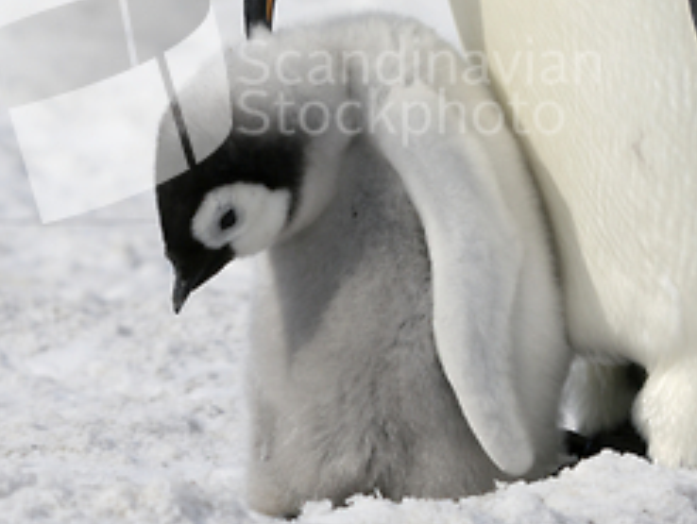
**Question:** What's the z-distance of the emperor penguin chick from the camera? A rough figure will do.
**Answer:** 1.5 meters

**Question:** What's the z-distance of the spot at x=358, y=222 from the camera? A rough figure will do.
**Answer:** 1.5 meters

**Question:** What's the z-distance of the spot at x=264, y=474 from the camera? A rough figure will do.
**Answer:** 1.5 meters

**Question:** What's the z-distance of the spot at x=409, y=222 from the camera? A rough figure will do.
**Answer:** 1.5 meters

